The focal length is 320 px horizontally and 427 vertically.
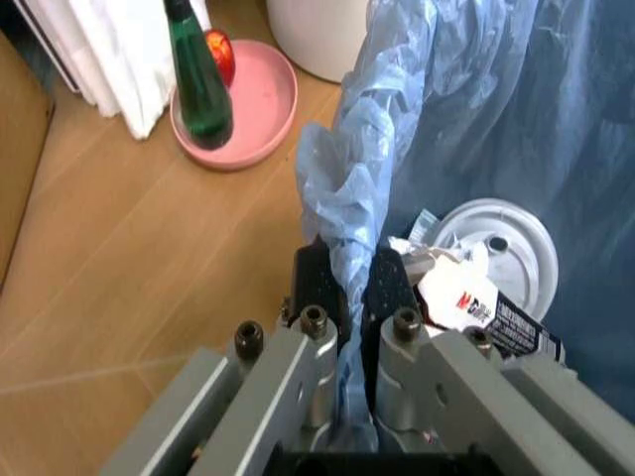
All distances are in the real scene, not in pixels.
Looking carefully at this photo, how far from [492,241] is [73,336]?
0.489 m

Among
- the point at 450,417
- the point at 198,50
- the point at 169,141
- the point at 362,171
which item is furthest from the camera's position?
the point at 169,141

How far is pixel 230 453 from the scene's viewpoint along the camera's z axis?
0.059 meters

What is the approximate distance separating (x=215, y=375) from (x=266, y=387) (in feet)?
0.049

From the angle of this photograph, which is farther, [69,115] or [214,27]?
[214,27]

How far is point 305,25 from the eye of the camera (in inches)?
20.74

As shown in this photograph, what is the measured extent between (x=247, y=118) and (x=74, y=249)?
298mm

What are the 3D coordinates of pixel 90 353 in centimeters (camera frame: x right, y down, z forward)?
(-28.8, 11.0, 40.8)

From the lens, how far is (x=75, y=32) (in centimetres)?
44.2

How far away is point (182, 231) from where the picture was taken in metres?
0.473

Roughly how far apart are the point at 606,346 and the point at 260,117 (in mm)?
486

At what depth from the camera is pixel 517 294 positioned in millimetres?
234

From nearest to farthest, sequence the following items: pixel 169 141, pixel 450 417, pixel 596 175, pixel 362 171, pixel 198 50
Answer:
pixel 450 417, pixel 362 171, pixel 596 175, pixel 198 50, pixel 169 141

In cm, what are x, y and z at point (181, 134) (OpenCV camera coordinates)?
(-21.0, -12.3, 50.0)

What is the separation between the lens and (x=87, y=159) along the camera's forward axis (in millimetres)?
521

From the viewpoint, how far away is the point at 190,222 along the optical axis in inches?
18.83

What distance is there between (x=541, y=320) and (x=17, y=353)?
22.82 inches

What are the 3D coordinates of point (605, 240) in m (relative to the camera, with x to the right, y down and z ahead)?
(0.179, 0.000, 0.196)

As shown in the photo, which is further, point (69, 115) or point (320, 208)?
point (69, 115)

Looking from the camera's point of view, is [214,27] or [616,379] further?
[214,27]

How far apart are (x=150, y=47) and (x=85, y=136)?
0.171 metres

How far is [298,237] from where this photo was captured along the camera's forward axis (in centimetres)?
48.3

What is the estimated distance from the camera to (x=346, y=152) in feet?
0.372
